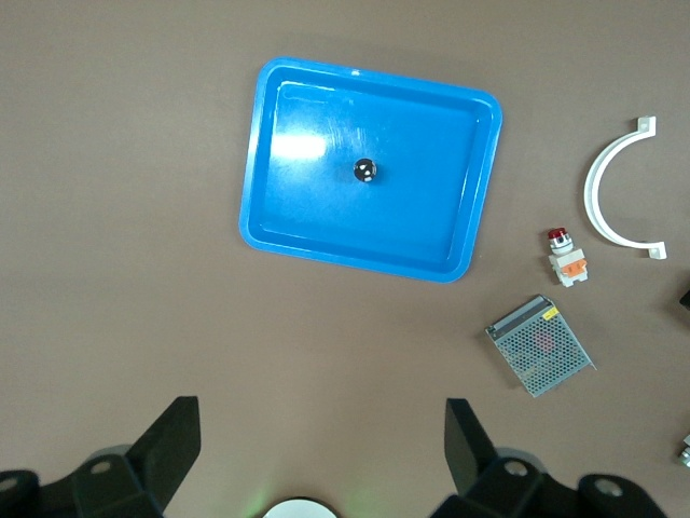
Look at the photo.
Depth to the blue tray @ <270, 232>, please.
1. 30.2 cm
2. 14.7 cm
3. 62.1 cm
3
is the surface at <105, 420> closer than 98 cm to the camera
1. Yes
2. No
1
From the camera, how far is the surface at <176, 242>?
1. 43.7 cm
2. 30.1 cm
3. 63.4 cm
3
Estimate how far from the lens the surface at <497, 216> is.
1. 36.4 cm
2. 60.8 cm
2
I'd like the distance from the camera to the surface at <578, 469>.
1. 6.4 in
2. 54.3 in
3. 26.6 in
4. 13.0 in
3
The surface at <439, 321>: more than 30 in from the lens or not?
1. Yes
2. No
2
